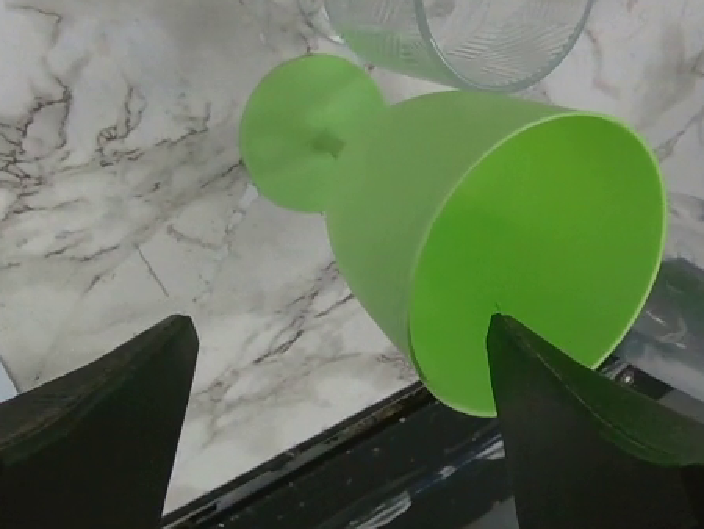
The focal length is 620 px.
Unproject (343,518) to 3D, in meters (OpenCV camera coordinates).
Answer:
(-0.005, 0.164, 0.398)

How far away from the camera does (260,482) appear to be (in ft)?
1.18

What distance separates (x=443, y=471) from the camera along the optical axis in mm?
421

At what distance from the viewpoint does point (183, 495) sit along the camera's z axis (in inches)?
13.49

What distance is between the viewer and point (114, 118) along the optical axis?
254mm

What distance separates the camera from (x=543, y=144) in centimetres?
17.9

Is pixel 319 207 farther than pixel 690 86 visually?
No

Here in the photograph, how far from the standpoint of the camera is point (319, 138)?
29.0 centimetres

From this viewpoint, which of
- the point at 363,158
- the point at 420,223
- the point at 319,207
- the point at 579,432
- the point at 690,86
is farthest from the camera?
the point at 690,86

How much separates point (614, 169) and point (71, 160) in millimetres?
208

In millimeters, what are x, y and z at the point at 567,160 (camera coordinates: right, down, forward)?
(63, -30, 176)

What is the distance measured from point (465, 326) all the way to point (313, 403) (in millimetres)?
176

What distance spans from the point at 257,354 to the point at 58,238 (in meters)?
0.11

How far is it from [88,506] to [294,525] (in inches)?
12.34

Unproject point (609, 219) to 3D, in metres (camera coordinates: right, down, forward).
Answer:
(0.075, -0.013, 0.177)

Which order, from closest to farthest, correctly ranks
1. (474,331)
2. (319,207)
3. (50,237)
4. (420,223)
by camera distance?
1. (420,223)
2. (474,331)
3. (50,237)
4. (319,207)

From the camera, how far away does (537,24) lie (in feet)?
0.65

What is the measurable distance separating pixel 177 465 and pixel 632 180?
0.897 feet

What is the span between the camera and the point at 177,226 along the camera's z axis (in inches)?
11.13

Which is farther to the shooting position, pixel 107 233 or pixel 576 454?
pixel 107 233

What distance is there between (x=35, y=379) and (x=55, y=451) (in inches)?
8.92

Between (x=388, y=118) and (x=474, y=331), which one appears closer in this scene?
(x=388, y=118)

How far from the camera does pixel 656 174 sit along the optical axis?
15.7cm
